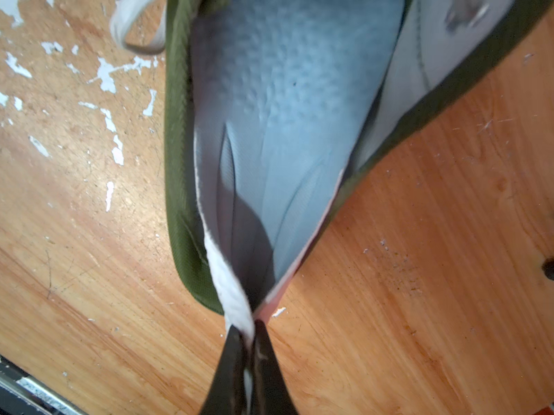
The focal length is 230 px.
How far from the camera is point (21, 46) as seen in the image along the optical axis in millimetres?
108

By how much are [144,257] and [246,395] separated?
119mm

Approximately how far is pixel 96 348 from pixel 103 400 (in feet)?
0.17

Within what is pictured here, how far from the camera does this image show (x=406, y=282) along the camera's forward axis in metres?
0.21

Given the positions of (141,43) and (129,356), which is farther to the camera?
(129,356)

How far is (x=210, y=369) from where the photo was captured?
194mm

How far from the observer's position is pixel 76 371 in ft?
0.56

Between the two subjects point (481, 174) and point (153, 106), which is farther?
point (481, 174)

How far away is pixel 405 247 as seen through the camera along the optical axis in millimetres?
197

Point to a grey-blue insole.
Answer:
(282, 107)

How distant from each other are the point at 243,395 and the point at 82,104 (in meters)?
0.16

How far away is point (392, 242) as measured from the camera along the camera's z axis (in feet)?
0.63

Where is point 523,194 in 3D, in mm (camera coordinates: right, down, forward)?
(186, -10, 204)

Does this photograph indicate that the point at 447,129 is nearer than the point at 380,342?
Yes

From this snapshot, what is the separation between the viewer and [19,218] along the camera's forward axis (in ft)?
0.43

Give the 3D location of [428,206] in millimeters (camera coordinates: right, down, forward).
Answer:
(111, -1, 191)

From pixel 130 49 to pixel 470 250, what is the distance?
10.99 inches

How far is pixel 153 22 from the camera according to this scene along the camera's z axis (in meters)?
0.12
